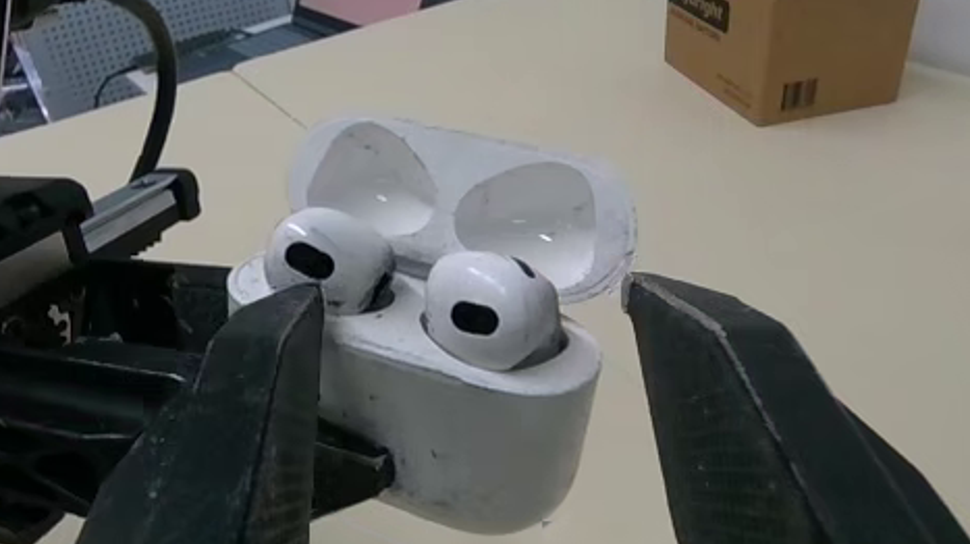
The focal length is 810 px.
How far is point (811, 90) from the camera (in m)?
0.564
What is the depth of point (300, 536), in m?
0.077
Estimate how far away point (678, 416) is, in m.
0.086
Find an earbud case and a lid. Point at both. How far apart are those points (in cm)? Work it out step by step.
Earbud case: at (485, 445), depth ≈ 10.6 cm
Lid: at (443, 192), depth ≈ 12.0 cm
Difference in the image plane ≈ 3.4 cm
Depth difference = 12.0 − 10.6 = 1.4 cm
Straight-line distance = √(difference in the image plane² + depth difference²) = √(3.4² + 1.4²) = 3.7 cm
